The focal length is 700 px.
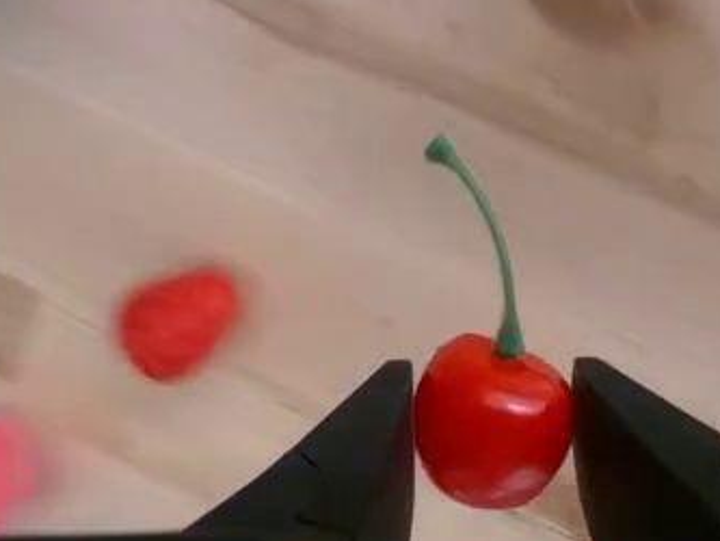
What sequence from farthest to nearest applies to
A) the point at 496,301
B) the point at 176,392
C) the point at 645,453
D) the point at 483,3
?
the point at 176,392 > the point at 496,301 > the point at 483,3 > the point at 645,453

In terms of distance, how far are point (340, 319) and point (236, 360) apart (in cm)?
3.0

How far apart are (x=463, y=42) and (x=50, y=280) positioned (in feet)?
0.387

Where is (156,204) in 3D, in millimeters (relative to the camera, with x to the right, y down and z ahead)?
(-47, -15, 169)

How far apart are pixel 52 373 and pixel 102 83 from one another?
79 mm

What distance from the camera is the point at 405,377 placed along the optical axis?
0.098 metres

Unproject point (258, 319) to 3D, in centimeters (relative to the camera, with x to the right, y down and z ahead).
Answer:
(-2.4, 1.2, 17.3)

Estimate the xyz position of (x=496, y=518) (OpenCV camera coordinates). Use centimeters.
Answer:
(3.5, 6.3, 17.6)

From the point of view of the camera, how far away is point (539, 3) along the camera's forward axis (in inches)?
5.26

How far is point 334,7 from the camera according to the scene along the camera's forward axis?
14.4 cm

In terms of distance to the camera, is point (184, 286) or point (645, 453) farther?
point (184, 286)

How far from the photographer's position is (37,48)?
0.537 feet

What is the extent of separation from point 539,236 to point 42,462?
15.0 cm

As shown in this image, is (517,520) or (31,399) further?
(31,399)

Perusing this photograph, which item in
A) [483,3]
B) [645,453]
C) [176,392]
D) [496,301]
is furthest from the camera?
[176,392]

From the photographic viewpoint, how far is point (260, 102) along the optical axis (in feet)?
0.508

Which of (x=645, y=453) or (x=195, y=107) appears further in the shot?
(x=195, y=107)

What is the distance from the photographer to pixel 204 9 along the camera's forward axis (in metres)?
0.151

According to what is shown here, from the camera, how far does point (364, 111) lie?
5.89 inches

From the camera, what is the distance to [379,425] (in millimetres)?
81

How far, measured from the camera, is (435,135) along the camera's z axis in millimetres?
147

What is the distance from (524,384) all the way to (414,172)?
0.064 metres

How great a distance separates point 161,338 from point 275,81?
0.201ft
